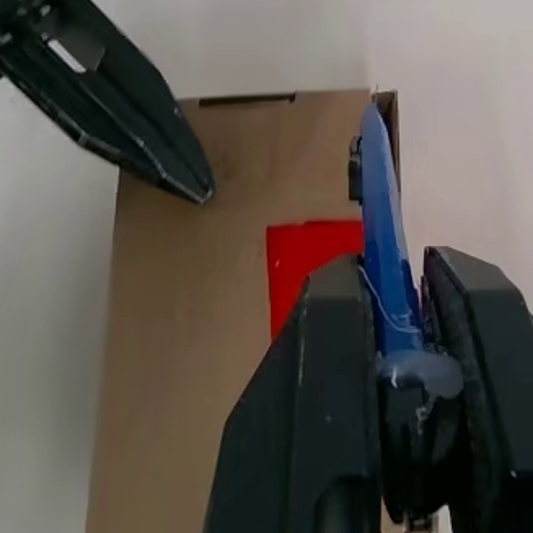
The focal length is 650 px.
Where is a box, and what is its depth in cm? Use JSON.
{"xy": [189, 320], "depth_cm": 20.2}
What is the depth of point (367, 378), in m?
0.065
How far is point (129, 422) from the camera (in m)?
0.191
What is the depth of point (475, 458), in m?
0.064
